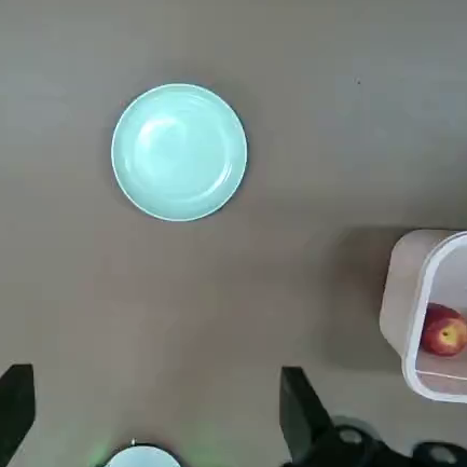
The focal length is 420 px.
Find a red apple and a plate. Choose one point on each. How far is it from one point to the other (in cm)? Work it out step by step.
Red apple: at (444, 338), depth ≈ 62.9 cm
Plate: at (178, 150), depth ≈ 63.0 cm
Difference across the image ≈ 49.4 cm
Depth difference = 63.0 - 62.9 = 0.1 cm
Distance = √(difference across the image² + depth difference²) = √(49.4² + 0.1²) = 49.4 cm
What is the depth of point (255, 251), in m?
0.67
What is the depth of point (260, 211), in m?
0.66
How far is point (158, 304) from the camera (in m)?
0.69
